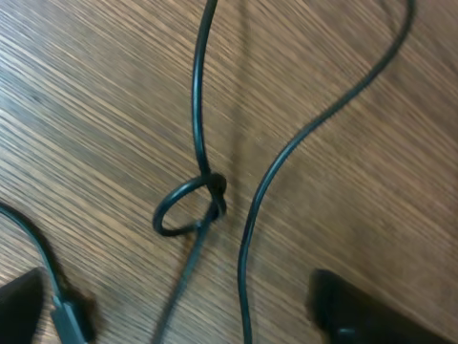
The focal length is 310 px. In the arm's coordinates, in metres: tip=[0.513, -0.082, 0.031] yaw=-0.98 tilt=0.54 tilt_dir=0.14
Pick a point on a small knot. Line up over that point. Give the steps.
Small knot: pixel (214, 199)
Going straight down, the gripper lands at: (159, 255)
Error right in the image ≈ 0.020 m
Error up in the image ≈ 0.025 m
Image right, in the arm's axes = (cos(yaw), sin(yaw)) = (cos(-0.98), sin(-0.98)) = (0.557, -0.830)
Image up, in the arm's axes = (-sin(yaw), cos(yaw)) = (0.830, 0.557)
Move = error right · image right + error up · image up = 0.020 · (0.557, -0.830) + 0.025 · (0.830, 0.557) = (0.032, -0.003) m
Goal = tip + move = (0.513, -0.082) + (0.032, -0.003) = (0.545, -0.085) m
Distance to move = √(0.032² + (-0.003)²) = 0.032 m
Lined up to begin with (within 0.02 m)? 0.032 ≥ 0.02, so no
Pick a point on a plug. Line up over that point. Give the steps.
Plug: pixel (72, 320)
Going straight down, the gripper lands at: (159, 255)
Error right in the image ≈ -0.035 m
Error up in the image ≈ -0.023 m
Image right, in the arm's axes = (cos(yaw), sin(yaw)) = (cos(-0.98), sin(-0.98)) = (0.557, -0.830)
Image up, in the arm's axes = (-sin(yaw), cos(yaw)) = (0.830, 0.557)
Move = error right · image right + error up · image up = -0.035 · (0.557, -0.830) + (-0.023) · (0.830, 0.557) = (-0.039, 0.016) m
Goal = tip + move = (0.513, -0.082) + (-0.039, 0.016) = (0.474, -0.066) m
Distance to move = √((-0.039)² + 0.016²) = 0.042 m
Lined up to begin with (within 0.02 m)? 0.042 ≥ 0.02, so no
